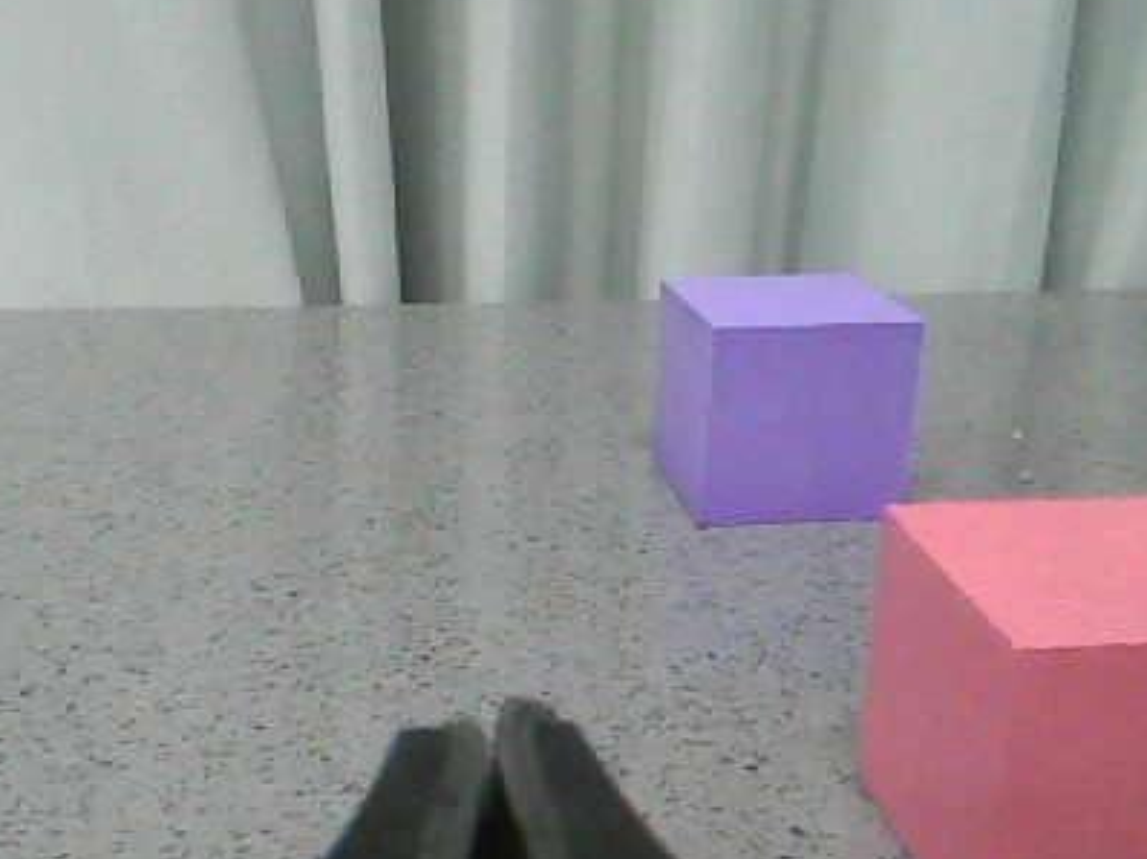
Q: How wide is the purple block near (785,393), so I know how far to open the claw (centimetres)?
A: approximately 8.0cm
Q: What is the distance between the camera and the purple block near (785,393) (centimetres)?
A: approximately 39.6cm
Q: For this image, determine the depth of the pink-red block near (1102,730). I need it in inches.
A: approximately 8.8in
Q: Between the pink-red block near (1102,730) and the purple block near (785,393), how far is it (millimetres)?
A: approximately 185mm
